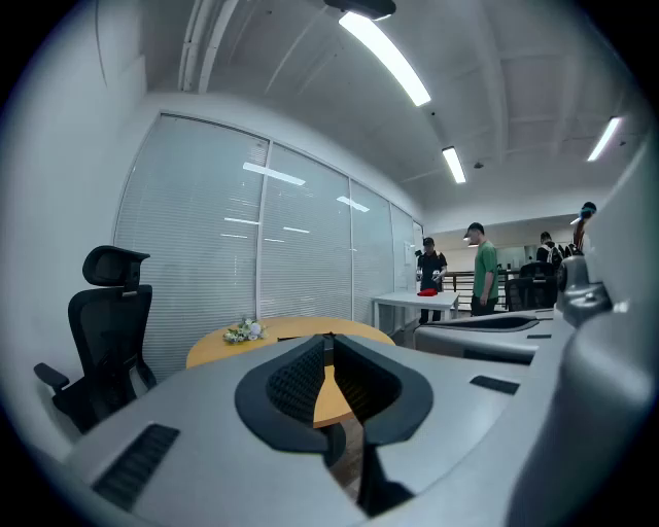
Prompt: Answer this for the image: the spot at pixel 242,361 closer to the camera than the table at 277,330? Answer yes or no.
Response: Yes.

Prompt: Does the spot at pixel 356,395 or the spot at pixel 410,293 sit farther from the camera?
Response: The spot at pixel 410,293.

Prompt: Estimate, in the real 3D scene, the distance from the spot at pixel 356,146 to the spot at pixel 270,317. Roughly is fine. Say it as you would aloud.
Response: Nine feet.

Prompt: How much distance separates the camera from the spot at pixel 356,146? Roughly is fine. Say it as you would aloud.
Response: Seven feet.

Prompt: How far from the camera would you say the spot at pixel 270,317 is? Roughly is fine. Say it as you would aloud.
Response: Four feet.

Prompt: From the camera, how far is the spot at pixel 455,249? Roughly is fine. Say it as you would aloud.
Response: Twelve feet.

Prompt: How much distance separates the camera from the spot at pixel 402,190? Roughly is fine. Say it as you would aloud.
Response: Eleven feet.

Prompt: If you stretched a string from the spot at pixel 402,190 straight to the table at 277,330, how long would it be? Roughly is fine. Say it as you would aloud.
Response: Thirteen feet.

